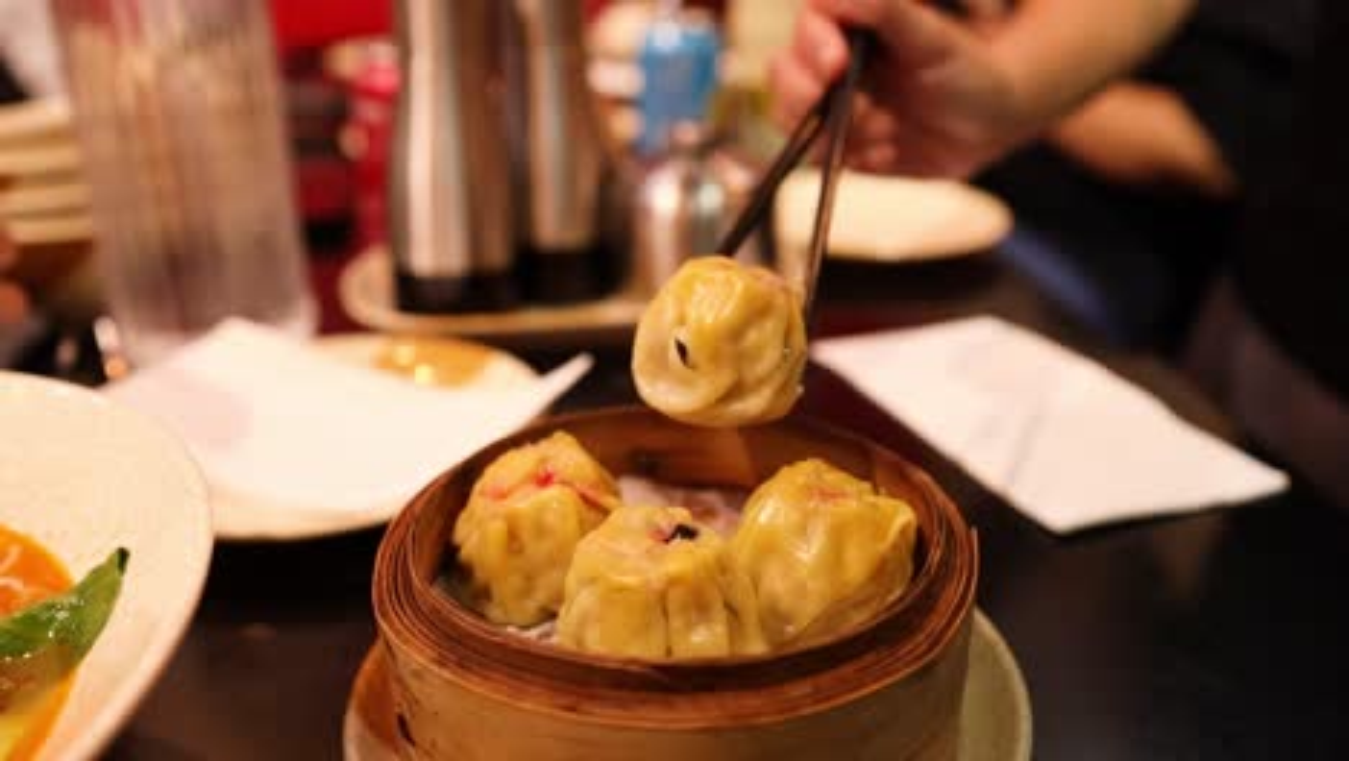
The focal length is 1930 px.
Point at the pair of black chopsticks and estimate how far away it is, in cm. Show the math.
Position in the image: (797, 151)
Endpoints: (805, 304), (863, 33)
Apparent span = √((863 - 805)² + (304 - 33)²) = 277 px
Actual span ≈ 8.2 cm
Depth = focal length × actual span / apparent span = 1930 × 8.2 / 277 = 57.1 cm
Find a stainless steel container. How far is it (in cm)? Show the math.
Position in the image: (690, 208)
Endpoints: (641, 292), (724, 151)
Apparent span = √((724 - 641)² + (292 - 151)²) = 164 px
Actual span ≈ 6.6 cm
Depth = focal length × actual span / apparent span = 1930 × 6.6 / 164 = 77.7 cm
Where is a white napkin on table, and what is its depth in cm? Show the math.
Position in the image: (324, 419)
Endpoints: (105, 390), (572, 384)
Apparent span = √((572 - 105)² + (390 - 384)²) = 467 px
Actual span ≈ 15.5 cm
Depth = focal length × actual span / apparent span = 1930 × 15.5 / 467 = 64.1 cm
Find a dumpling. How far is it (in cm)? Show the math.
Position in the image: (658, 592)
Endpoints: (569, 575), (753, 609)
Apparent span = √((753 - 569)² + (609 - 575)²) = 187 px
Actual span ≈ 4.3 cm
Depth = focal length × actual span / apparent span = 1930 × 4.3 / 187 = 44.4 cm
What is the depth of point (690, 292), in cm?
47.9
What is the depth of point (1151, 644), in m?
0.562
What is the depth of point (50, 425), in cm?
50.0
